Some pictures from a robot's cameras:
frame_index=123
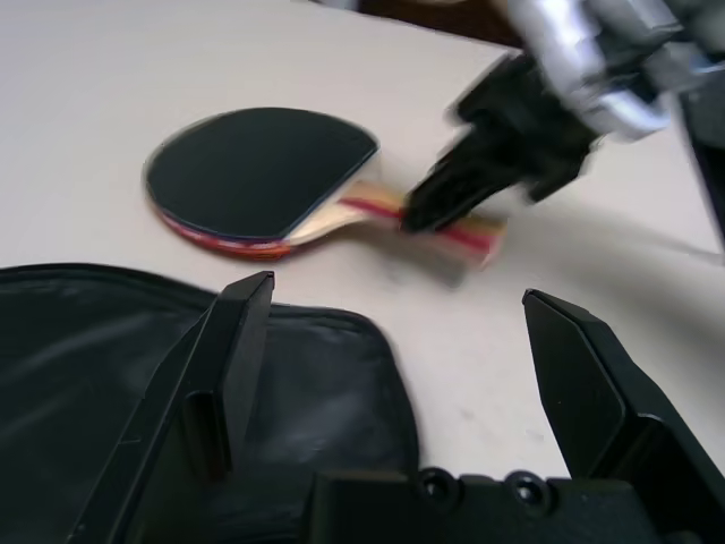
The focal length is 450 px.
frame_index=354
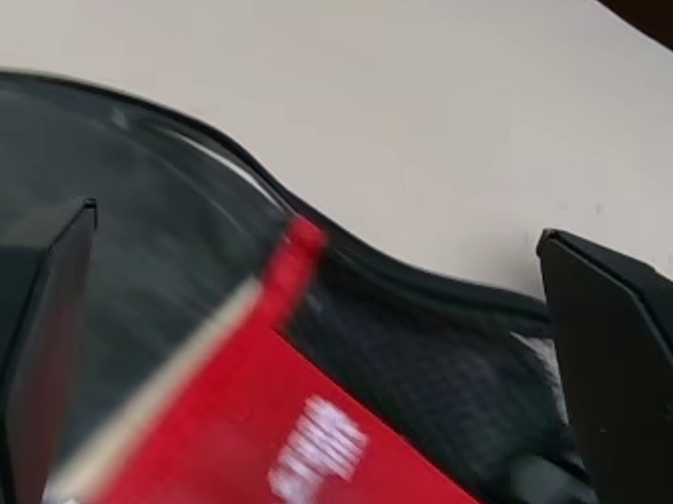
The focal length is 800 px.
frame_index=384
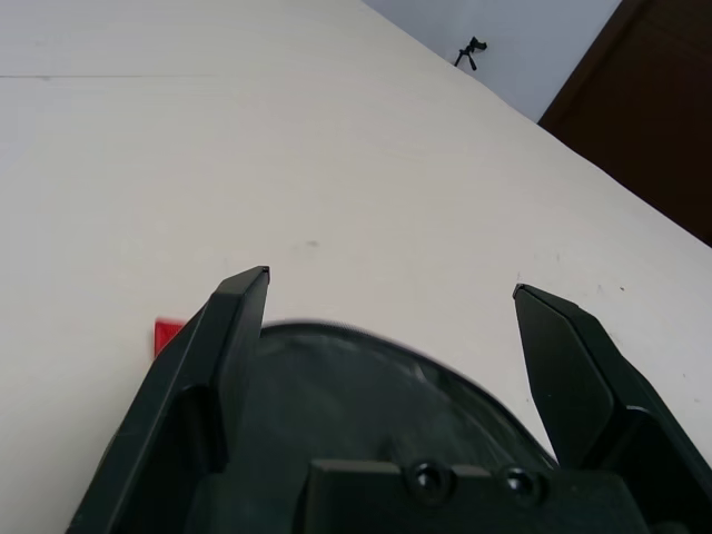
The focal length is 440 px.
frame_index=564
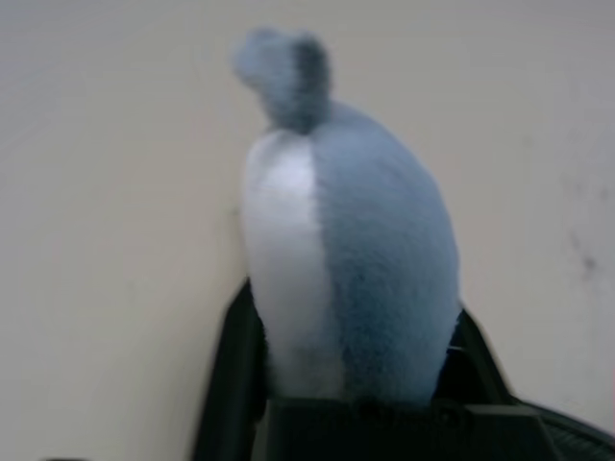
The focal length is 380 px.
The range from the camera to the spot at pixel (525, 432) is 5.9 cm.
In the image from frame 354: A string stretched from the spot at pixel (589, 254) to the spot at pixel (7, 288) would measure 7.9 cm.
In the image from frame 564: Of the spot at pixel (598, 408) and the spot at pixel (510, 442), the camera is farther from the spot at pixel (598, 408).
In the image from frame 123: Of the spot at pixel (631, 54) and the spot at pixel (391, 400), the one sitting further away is the spot at pixel (391, 400).
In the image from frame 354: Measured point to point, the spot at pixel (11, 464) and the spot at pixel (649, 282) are 8.1 cm apart.
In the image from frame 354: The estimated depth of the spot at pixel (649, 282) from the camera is 10.7 cm.
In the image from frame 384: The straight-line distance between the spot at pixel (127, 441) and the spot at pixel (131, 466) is 0.5 cm.
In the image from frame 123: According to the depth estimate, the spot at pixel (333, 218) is 30.6 cm from the camera.
